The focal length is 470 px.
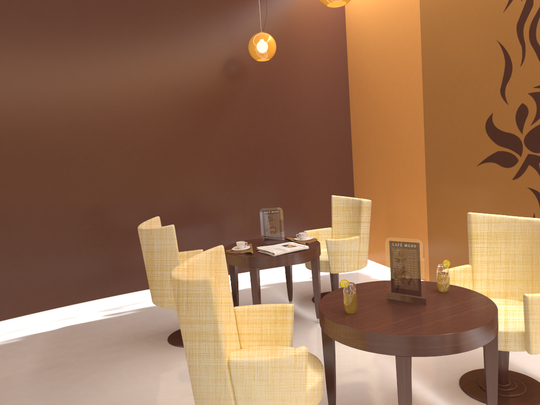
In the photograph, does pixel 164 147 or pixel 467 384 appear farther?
pixel 164 147

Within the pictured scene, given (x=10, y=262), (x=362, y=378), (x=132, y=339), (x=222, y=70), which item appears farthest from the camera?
(x=222, y=70)

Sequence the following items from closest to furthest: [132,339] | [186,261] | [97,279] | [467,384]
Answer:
[186,261]
[467,384]
[132,339]
[97,279]

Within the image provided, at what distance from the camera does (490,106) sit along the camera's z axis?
3726 millimetres

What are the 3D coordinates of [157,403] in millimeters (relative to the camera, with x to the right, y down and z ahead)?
(-694, 1247, 2898)

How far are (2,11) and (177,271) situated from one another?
3660 mm

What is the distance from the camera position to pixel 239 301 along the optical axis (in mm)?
4843

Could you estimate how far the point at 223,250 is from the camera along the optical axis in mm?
2500

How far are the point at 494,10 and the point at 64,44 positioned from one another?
391 cm

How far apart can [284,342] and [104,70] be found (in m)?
3.63

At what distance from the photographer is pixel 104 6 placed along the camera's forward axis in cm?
481

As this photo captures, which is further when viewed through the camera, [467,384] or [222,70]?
[222,70]

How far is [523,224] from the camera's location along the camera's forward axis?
293 centimetres

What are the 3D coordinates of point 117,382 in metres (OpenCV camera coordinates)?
(-1.05, 1.24, 3.22)

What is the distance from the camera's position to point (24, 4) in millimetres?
4437

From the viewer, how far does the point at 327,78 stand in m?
5.85

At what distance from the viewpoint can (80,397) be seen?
3045mm

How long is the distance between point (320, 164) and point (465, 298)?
3.64 meters

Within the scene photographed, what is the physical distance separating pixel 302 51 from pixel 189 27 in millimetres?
1390

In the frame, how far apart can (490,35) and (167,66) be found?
10.6 feet

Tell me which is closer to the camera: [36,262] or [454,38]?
[454,38]

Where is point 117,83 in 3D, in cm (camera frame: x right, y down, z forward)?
(-160, -125, 492)

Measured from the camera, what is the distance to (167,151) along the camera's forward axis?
5203 millimetres
